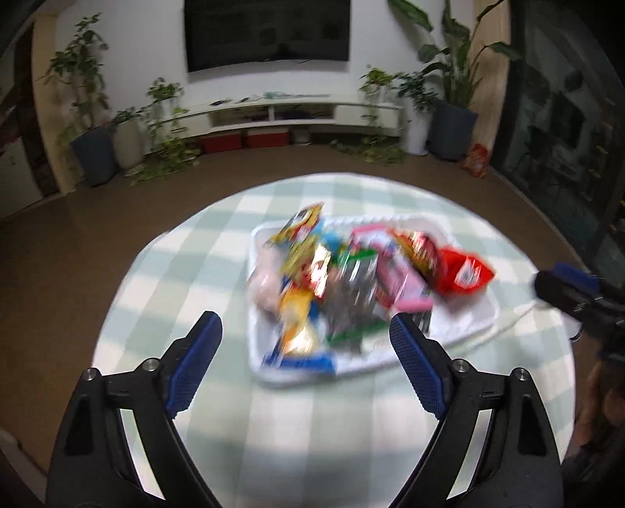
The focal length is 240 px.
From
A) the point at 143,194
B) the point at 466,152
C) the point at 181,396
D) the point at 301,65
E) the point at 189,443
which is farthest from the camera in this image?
the point at 466,152

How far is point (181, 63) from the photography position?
1.365 meters

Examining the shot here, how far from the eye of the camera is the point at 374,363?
18.4 cm

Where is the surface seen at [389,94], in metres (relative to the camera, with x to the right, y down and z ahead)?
(0.694, -1.290, 1.609)

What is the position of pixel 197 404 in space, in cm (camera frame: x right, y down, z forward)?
(-10.1, 14.4, 17.8)

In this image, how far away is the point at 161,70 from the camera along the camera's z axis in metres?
1.344

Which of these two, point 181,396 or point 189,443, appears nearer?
point 181,396

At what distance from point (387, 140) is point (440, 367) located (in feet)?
7.092

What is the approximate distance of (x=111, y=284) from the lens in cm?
86.9

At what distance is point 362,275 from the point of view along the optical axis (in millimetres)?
198

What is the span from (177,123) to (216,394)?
74.88 inches

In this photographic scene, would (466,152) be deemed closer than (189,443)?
No

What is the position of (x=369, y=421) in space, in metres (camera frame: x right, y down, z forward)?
(0.058, 0.152, 0.171)

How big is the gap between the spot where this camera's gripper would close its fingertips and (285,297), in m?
0.103

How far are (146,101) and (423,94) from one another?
2.391 m

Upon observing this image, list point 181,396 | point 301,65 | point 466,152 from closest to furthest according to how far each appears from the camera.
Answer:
1. point 181,396
2. point 301,65
3. point 466,152

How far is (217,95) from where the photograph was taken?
65.37 inches

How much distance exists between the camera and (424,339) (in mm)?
89

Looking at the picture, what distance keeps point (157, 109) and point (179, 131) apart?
299 millimetres

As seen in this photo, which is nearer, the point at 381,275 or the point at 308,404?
the point at 308,404

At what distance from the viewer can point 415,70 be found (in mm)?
1589

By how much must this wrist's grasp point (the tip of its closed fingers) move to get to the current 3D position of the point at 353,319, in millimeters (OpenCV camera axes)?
(41, 23, 67)

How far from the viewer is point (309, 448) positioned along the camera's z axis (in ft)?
0.510

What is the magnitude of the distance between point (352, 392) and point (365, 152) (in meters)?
1.886

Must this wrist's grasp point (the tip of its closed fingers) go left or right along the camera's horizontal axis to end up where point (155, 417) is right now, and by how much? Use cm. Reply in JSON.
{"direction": "left", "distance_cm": 4.1}

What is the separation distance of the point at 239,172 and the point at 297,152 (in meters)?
0.508

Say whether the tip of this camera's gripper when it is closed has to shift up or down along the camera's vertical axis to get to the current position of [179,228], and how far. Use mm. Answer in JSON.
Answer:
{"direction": "up", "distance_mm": 72}
